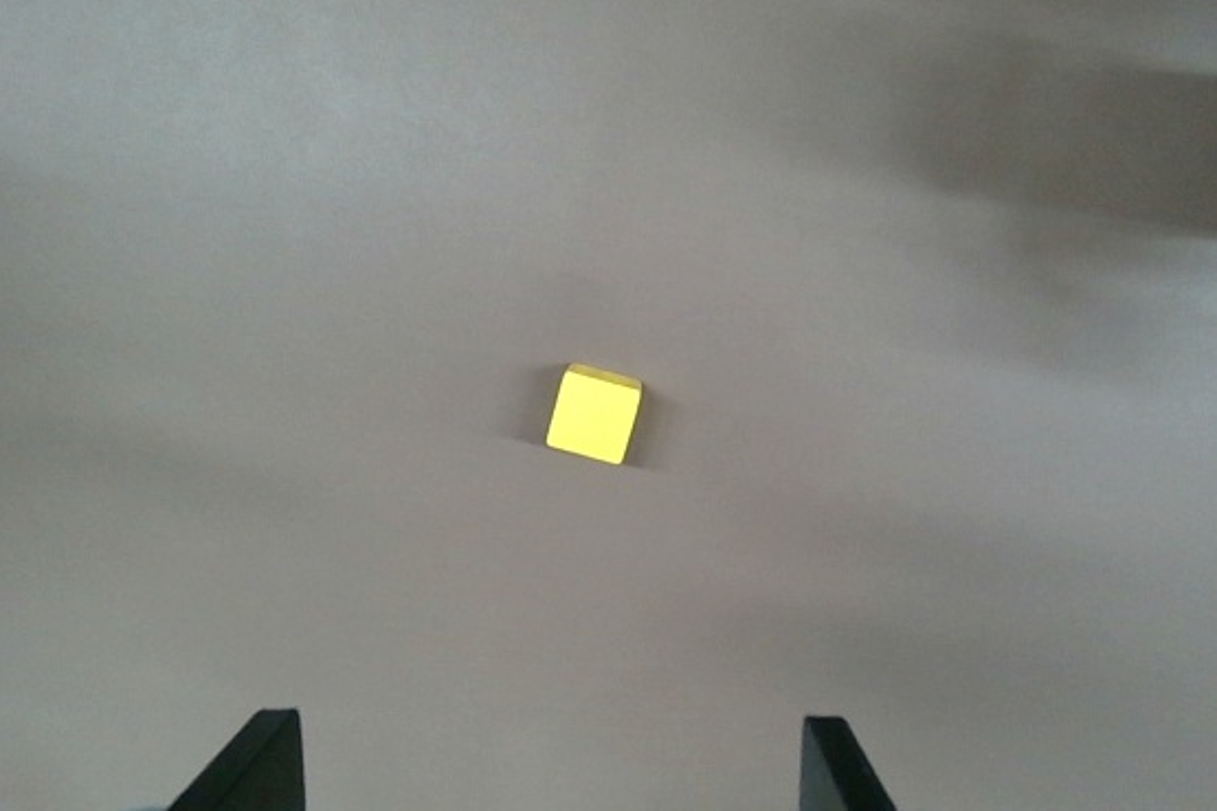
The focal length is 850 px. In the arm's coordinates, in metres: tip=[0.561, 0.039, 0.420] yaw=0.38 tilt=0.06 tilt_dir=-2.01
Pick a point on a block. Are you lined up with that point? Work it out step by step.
Block: pixel (592, 414)
Where the gripper would land: (620, 427)
Error right in the picture ≈ -0.018 m
Error up in the picture ≈ 0.008 m
Picture right, in the arm's axes = (cos(yaw), sin(yaw)) = (cos(0.38), sin(0.38)) = (0.929, 0.371)
Picture up, in the arm's axes = (-sin(yaw), cos(yaw)) = (-0.371, 0.929)
Move = error right × picture right + error up × picture up = -0.018 × (0.929, 0.371) + 0.008 × (-0.371, 0.929) = (-0.020, 0.001) m
New position = tip + move = (0.561, 0.039) + (-0.020, 0.001) = (0.541, 0.040) m
Distance to move = √((-0.020)² + 0.001²) = 0.02002 m
Lined up (within 0.02 m)? 0.02002 ≥ 0.02, so no
